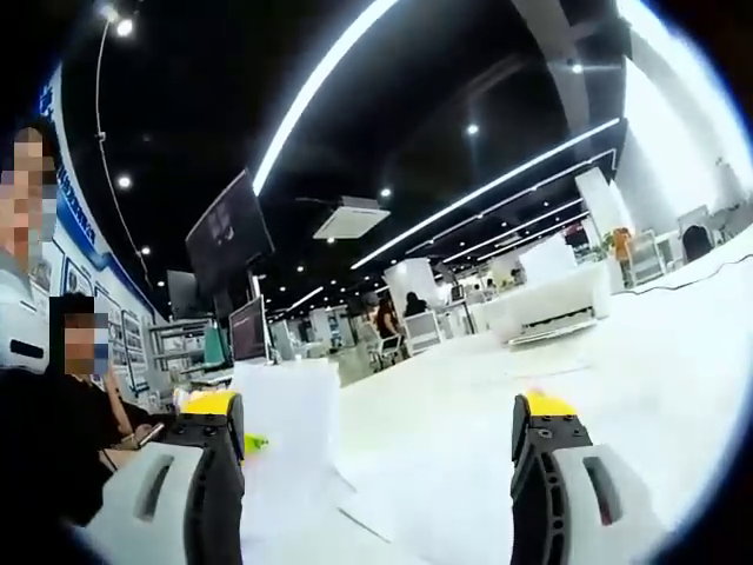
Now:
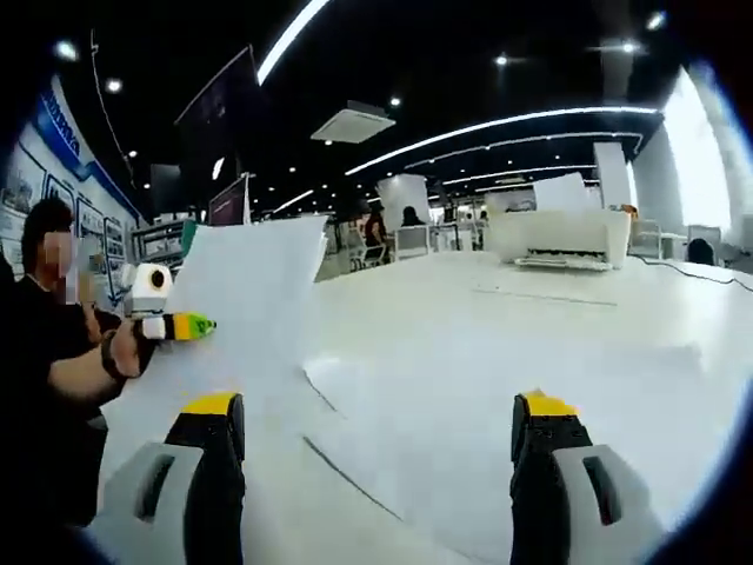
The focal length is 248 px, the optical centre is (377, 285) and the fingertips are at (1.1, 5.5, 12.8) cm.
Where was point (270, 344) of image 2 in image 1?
[310, 452]
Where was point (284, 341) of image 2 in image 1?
[320, 450]
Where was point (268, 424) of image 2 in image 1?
[309, 512]
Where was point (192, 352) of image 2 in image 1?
[250, 460]
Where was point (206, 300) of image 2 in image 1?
[255, 422]
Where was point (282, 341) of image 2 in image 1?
[319, 450]
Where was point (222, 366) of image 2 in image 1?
[274, 474]
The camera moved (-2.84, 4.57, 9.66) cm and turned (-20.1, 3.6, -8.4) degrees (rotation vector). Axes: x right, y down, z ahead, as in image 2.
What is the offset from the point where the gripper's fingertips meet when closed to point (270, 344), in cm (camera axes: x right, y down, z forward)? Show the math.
Same point in image 1: (310, 452)
Lens distortion: too large to triangulate
Depth by eye: about 20.5 cm
Right of the camera: about -9.7 cm
Down from the camera: about 5.3 cm
Offset = (right, down, depth) - fingertips = (-9.7, 5.3, 20.5) - (1.1, 5.5, 12.8) = (-10.8, -0.2, 7.7) cm
Between the fingers? no
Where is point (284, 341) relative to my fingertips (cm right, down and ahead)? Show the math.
Same point in image 1: (320, 450)
Lens distortion: too large to triangulate
Depth by eye: about 20.6 cm
Right of the camera: about -8.3 cm
Down from the camera: about 5.0 cm
Offset = (right, down, depth) - fingertips = (-8.3, 5.0, 20.6) - (1.1, 5.5, 12.8) = (-9.4, -0.5, 7.8) cm
Between the fingers? no
